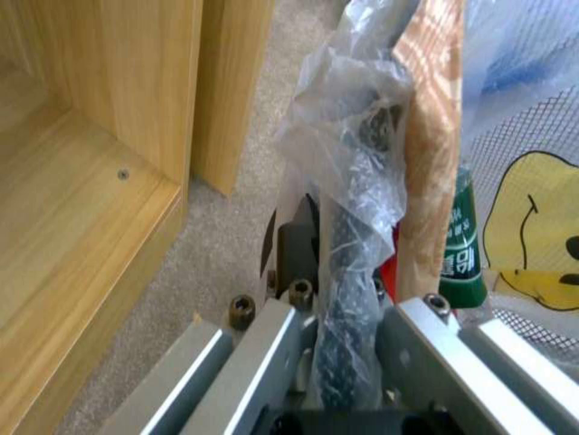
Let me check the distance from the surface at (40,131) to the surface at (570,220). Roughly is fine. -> 559 millimetres
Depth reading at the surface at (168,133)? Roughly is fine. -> 379 millimetres
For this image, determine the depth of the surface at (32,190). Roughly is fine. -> 355 millimetres
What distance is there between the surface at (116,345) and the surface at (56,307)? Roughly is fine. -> 103 millimetres
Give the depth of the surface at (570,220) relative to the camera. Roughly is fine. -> 185 millimetres
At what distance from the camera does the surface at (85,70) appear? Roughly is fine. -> 376 millimetres
